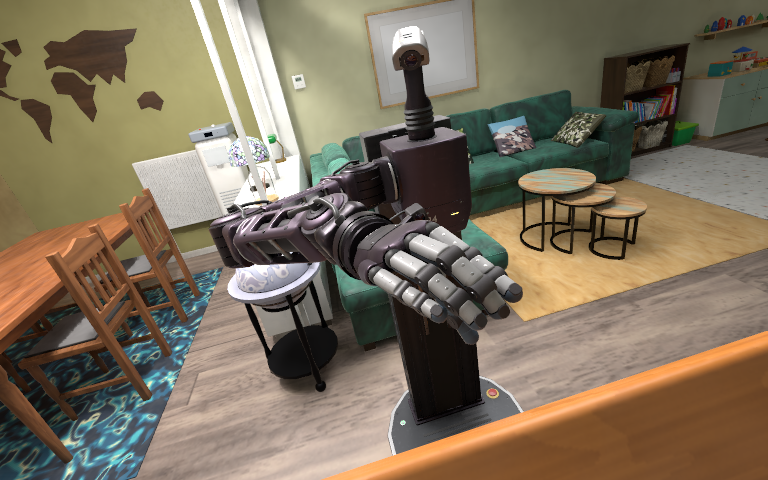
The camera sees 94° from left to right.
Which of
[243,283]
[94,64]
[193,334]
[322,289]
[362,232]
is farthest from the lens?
[94,64]

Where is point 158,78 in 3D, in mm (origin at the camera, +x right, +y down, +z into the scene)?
(-2016, -1444, 3191)

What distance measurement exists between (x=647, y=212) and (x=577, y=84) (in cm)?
187.6

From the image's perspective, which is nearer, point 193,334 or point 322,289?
point 322,289

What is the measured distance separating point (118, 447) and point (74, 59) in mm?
3110

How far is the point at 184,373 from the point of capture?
2225mm

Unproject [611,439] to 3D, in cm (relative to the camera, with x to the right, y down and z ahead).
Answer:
(9.2, 8.1, 14.4)

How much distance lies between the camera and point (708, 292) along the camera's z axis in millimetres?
2037

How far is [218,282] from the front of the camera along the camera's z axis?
3242 millimetres

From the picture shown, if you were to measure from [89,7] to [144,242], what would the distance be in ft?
6.915

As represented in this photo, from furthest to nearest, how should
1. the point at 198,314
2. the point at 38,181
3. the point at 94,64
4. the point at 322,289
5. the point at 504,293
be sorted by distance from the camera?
1. the point at 38,181
2. the point at 94,64
3. the point at 198,314
4. the point at 322,289
5. the point at 504,293

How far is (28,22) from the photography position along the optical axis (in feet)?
9.389

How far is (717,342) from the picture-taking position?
1.731 m

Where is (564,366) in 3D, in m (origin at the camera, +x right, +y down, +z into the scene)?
(0.893, 0.626, 1.766)

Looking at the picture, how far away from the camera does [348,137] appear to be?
374.1 centimetres

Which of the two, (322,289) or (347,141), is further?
(347,141)

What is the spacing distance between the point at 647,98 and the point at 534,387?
13.568 feet

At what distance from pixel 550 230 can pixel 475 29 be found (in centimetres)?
215.6

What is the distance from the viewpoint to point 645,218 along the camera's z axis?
2.877m

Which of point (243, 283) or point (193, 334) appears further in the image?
point (193, 334)

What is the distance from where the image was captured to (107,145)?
10.867 ft

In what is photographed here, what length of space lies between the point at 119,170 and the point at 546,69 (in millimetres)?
4494

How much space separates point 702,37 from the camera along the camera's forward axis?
4.134m
